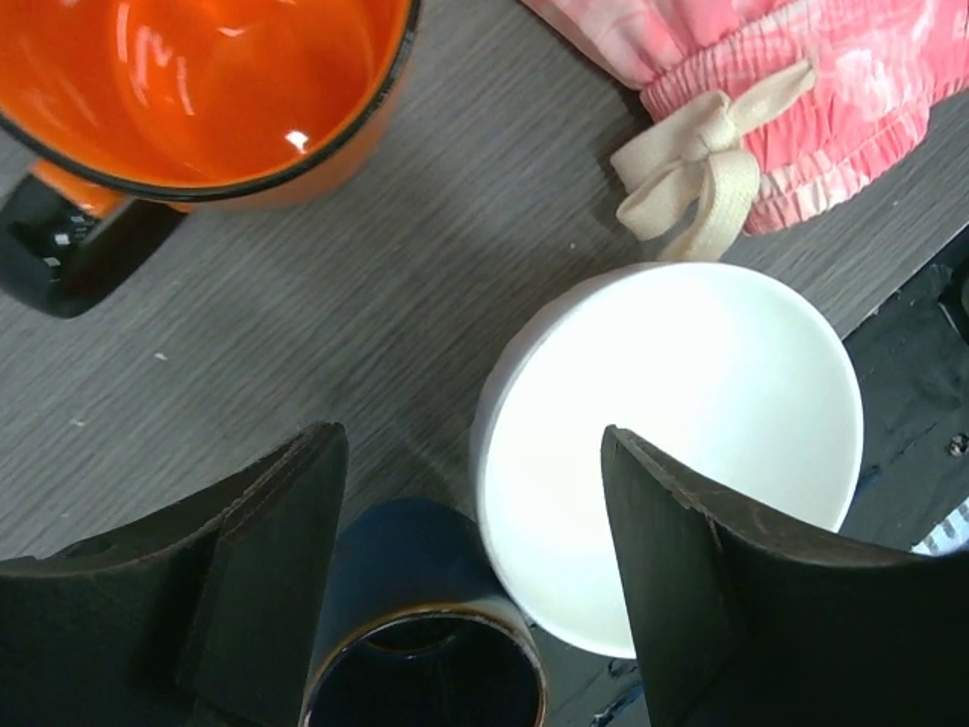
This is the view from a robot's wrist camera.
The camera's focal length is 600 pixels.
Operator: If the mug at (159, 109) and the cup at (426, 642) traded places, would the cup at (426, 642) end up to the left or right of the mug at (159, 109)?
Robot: Left
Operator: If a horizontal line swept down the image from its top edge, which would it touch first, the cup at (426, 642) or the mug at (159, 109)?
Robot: The mug
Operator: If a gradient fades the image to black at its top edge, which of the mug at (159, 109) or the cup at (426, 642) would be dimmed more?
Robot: The mug
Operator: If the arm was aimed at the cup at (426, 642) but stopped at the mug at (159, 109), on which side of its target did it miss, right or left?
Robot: Left
